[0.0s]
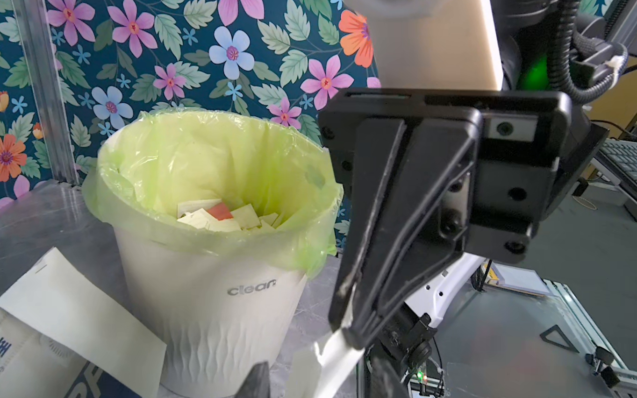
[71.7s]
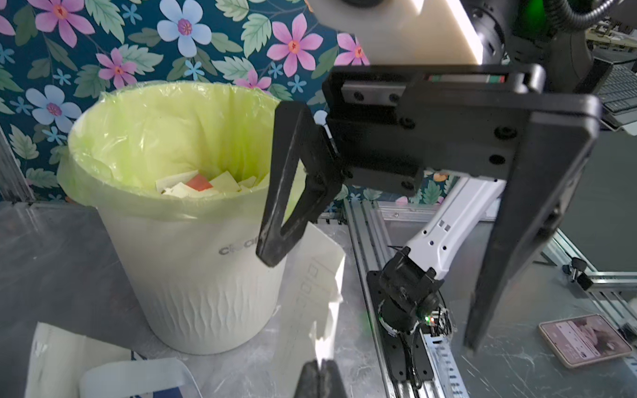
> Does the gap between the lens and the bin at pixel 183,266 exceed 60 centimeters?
no
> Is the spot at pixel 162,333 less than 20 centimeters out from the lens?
no
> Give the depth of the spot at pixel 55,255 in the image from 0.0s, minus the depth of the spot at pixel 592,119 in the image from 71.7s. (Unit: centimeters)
18.3
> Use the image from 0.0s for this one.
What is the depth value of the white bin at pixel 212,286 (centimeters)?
30.3
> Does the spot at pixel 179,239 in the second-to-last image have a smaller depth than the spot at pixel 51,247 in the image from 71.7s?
yes
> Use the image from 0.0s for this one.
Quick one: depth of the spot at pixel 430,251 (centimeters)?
13.9
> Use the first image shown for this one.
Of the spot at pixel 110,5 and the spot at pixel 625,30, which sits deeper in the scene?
spot at pixel 110,5
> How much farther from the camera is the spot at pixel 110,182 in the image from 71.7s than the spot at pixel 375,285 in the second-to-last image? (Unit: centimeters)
17.9
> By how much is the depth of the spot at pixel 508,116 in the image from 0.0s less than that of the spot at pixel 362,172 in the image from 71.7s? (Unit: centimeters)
6.0
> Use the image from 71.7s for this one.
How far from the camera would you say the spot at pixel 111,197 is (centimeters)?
28.3
